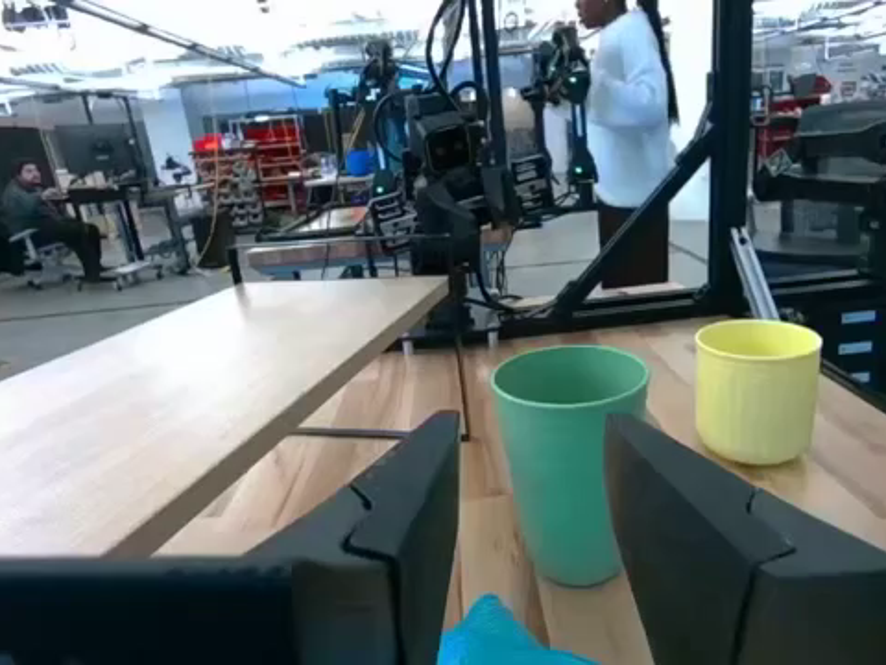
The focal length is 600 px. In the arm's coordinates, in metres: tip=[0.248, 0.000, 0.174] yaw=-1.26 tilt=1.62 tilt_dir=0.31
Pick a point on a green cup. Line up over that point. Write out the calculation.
Green cup: pixel (569, 459)
Going straight down, the gripper lands at: (558, 627)
Error right in the image ≈ 0.020 m
Error up in the image ≈ 0.168 m
Image right, in the arm's axes = (cos(yaw), sin(yaw)) = (cos(-1.26), sin(-1.26)) = (0.306, -0.952)
Image up, in the arm's axes = (-sin(yaw), cos(yaw)) = (0.952, 0.306)
Move = error right · image right + error up · image up = 0.020 · (0.306, -0.952) + 0.168 · (0.952, 0.306) = (0.166, 0.032) m
Goal = tip + move = (0.248, 0.000) + (0.166, 0.032) = (0.414, 0.032) m
Length of the move = √(0.166² + 0.032²) = 0.169 m
Lined up before the move (within 0.02 m)? 0.169 ≥ 0.02, so no
